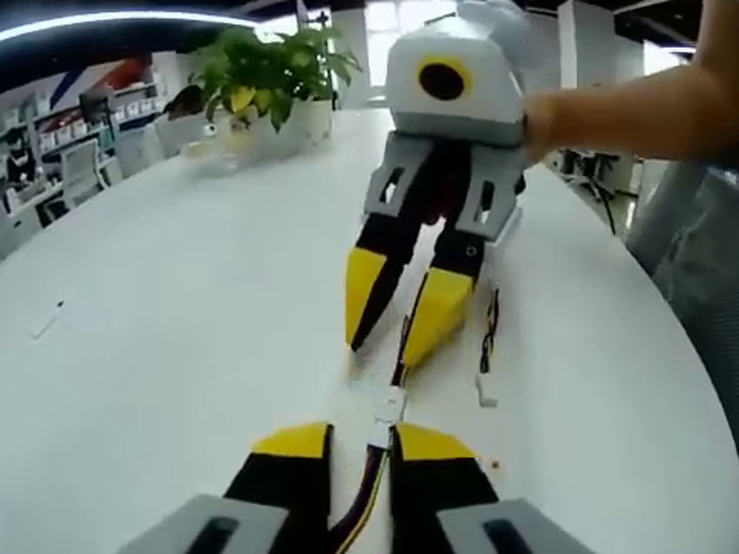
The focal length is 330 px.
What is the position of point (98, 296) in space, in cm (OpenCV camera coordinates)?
(-28.2, 2.1, 24.9)

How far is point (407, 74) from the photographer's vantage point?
0.144 metres

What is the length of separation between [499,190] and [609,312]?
13.6cm

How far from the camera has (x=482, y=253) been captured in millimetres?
151

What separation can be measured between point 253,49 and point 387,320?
0.623 m

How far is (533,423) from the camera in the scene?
134 millimetres

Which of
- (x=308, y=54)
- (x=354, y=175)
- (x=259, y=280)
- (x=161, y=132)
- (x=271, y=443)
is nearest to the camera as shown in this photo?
(x=271, y=443)

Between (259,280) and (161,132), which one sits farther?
(161,132)

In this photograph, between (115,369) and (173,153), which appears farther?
(173,153)

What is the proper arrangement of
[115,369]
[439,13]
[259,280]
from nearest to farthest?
1. [115,369]
2. [259,280]
3. [439,13]

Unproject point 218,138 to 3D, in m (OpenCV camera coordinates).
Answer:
(-0.314, -0.288, 0.576)

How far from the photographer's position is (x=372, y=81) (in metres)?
4.978

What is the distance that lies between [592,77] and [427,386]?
5515 millimetres

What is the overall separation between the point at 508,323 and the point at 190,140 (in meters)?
1.490

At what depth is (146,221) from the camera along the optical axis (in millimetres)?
418

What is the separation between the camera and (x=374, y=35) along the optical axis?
179.24 inches

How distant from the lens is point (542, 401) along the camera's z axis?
0.472 feet

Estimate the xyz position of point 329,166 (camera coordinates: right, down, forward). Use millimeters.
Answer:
(-70, -196, 546)

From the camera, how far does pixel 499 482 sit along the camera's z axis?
0.112m

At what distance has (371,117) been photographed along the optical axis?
4.033 ft

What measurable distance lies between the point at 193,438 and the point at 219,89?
0.670m

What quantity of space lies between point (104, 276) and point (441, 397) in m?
0.371
